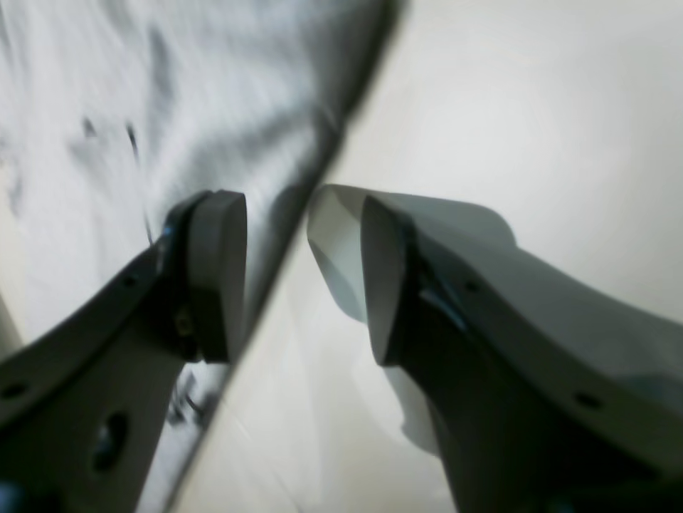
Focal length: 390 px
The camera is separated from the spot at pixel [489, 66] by 8.3 centimeters.
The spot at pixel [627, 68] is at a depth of 7.1 centimeters.
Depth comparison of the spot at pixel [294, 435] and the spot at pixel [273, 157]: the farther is the spot at pixel [294, 435].
